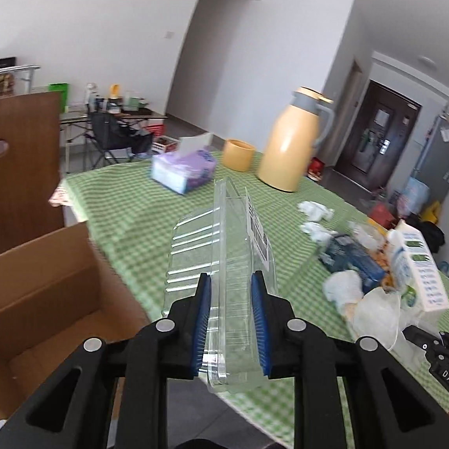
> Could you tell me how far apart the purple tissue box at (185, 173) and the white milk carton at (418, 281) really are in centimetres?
roughly 50.0 cm
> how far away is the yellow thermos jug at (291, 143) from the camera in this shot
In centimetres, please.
I'd estimate 62.7 cm.
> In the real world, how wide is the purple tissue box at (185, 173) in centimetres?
roughly 8.2 cm
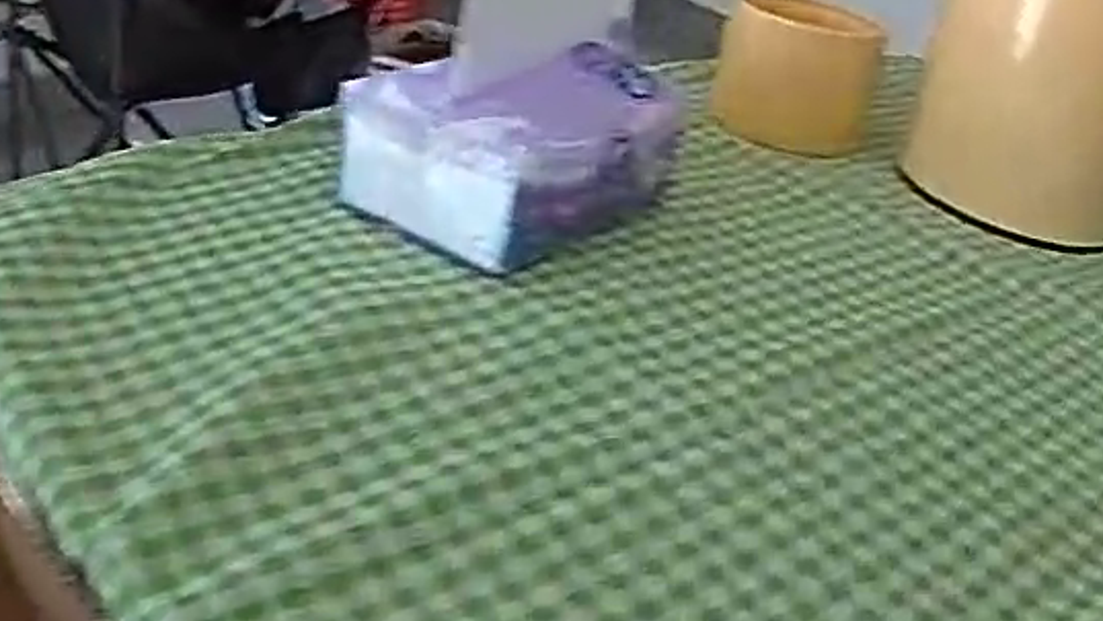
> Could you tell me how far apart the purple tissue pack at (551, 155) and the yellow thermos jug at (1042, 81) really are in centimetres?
roughly 29.0 cm
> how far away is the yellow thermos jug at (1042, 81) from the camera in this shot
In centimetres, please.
I'd estimate 60.2 cm.
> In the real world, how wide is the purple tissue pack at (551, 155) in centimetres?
roughly 7.9 cm
